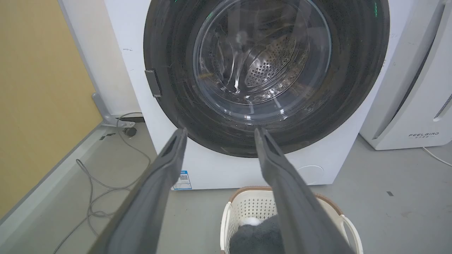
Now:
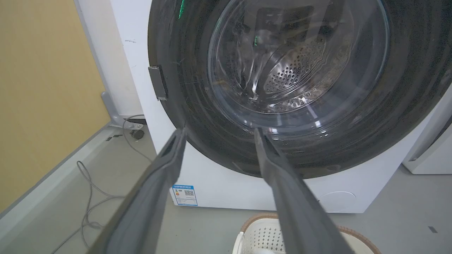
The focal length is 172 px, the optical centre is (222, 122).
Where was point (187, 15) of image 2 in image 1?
[175, 29]
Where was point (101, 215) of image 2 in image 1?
[104, 205]
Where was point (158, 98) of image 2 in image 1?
[154, 97]
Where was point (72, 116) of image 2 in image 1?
[66, 118]
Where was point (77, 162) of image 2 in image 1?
[76, 160]
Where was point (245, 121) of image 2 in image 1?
[227, 111]
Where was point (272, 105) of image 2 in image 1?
[247, 96]
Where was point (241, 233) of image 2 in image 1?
[229, 202]
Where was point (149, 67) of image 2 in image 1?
[146, 71]
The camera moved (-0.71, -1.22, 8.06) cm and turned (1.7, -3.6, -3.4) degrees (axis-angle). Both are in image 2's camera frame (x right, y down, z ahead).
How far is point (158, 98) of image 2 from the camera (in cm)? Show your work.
Same point in image 1: (154, 97)
Lens distortion: small
With the camera's turn undone = (154, 97) rotated by (-1.7, 3.6, 3.4) degrees = (168, 99)
Parallax in x = 168 - 158 = 10 px
Pixels from centre = 168 - 222 = -54 px
Depth = (focal length * move right - pixels from centre * move ahead) / parallax = (172 * (-0.71) - (-54) * 8.06) / 10 = (-122.12 - (-435.24)) / 10 = 313.12 / 10 = 31.3 cm
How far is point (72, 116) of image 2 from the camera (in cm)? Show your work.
Same point in image 1: (66, 118)
Lens distortion: small
With the camera's turn undone = (66, 118) rotated by (-1.7, 3.6, 3.4) degrees = (85, 115)
Parallax in x = 85 - 72 = 13 px
Pixels from centre = 85 - 222 = -137 px
Depth = (focal length * move right - pixels from centre * move ahead) / parallax = (172 * (-0.71) - (-137) * 8.06) / 13 = (-122.12 - (-1104.22)) / 13 = 982.1 / 13 = 75.5 cm
